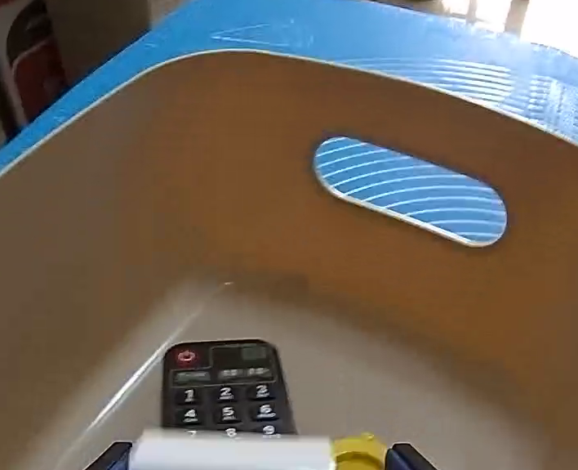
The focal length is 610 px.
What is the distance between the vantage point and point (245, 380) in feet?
0.782

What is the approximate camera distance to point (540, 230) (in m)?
0.215

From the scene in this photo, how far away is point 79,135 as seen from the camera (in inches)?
8.31

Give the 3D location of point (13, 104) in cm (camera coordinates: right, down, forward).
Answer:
(-52.6, -26.6, 108.5)

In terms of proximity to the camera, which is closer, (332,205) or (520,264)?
(520,264)

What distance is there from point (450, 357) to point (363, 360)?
39mm

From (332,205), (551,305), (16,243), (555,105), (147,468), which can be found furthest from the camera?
(555,105)

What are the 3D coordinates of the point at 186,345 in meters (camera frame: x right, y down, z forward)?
(-0.043, 0.046, 0.253)

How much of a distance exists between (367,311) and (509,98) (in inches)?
9.60

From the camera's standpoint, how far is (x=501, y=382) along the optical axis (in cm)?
25.2

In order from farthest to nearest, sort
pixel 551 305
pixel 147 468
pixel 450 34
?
pixel 450 34
pixel 551 305
pixel 147 468

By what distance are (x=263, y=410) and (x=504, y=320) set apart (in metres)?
0.106

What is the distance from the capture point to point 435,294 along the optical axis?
25.8 centimetres

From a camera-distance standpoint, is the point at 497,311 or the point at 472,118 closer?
the point at 472,118

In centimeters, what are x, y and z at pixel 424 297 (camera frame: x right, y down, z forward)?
(5.9, 2.7, 26.2)

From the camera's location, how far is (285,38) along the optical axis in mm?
506

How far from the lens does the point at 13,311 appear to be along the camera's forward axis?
206mm

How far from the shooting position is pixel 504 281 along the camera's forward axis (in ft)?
0.769

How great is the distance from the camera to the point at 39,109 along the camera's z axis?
45.01 inches

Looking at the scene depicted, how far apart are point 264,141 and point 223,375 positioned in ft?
0.323

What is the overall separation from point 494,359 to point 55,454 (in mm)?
194

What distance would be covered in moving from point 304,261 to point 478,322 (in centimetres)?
8.5

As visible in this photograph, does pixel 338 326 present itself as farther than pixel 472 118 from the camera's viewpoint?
Yes
